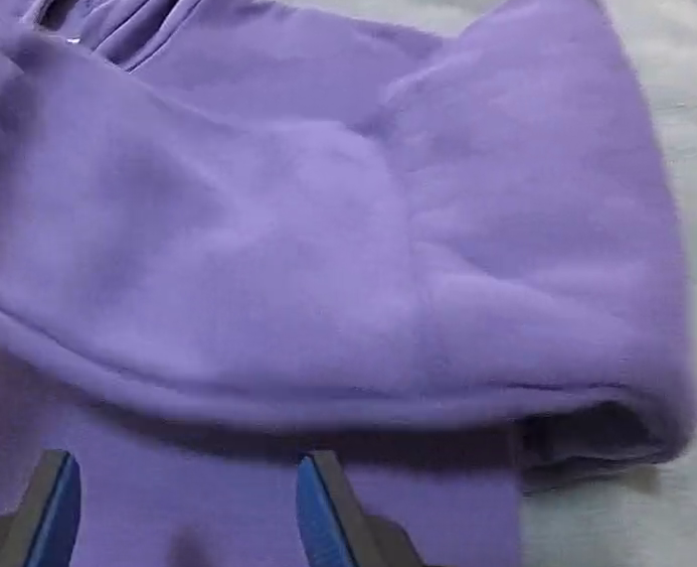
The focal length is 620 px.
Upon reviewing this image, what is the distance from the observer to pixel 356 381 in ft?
0.479

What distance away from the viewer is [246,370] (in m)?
0.152

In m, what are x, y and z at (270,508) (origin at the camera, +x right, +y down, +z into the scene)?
(-0.021, 0.066, 0.172)

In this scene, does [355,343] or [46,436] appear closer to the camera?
[355,343]

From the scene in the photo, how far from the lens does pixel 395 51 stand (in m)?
0.295

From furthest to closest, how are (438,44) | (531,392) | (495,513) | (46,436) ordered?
(438,44) > (46,436) > (495,513) > (531,392)

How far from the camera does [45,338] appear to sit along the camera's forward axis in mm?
154

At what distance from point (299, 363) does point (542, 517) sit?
8.9 cm

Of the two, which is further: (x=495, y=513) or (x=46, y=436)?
(x=46, y=436)

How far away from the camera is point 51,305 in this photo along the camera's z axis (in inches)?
6.14

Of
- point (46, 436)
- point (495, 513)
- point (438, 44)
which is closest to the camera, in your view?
point (495, 513)

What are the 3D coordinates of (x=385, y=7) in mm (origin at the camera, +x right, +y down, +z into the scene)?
(28, -155, 327)

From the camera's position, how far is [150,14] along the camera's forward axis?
1.080ft

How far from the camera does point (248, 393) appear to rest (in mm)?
152

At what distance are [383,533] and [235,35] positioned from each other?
292 mm

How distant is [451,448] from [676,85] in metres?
0.224

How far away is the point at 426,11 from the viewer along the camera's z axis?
0.322 m

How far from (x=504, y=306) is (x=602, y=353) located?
0.026 metres

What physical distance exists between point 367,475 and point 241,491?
38 mm

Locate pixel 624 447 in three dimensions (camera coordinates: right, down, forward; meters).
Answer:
(0.078, 0.043, 0.154)

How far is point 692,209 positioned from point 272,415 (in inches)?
7.58

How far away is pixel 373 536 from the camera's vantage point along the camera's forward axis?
92 millimetres

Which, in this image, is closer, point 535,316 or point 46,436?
point 535,316
